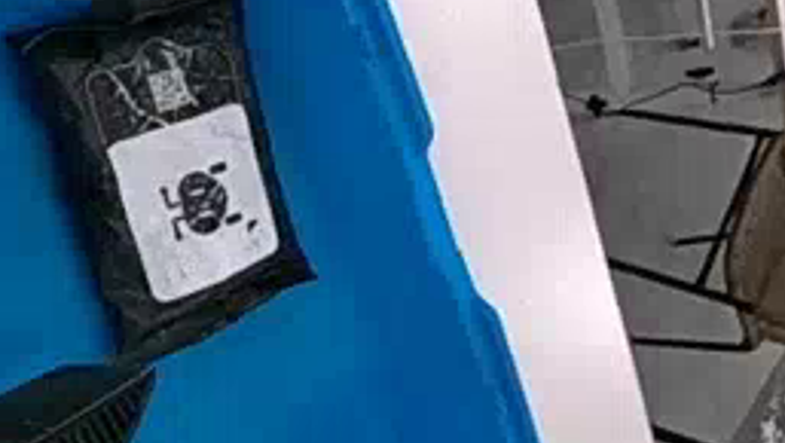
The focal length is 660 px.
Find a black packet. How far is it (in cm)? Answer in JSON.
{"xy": [148, 84], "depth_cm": 23.6}
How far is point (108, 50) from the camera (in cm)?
22.8
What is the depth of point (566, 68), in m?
1.716
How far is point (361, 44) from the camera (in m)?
0.253
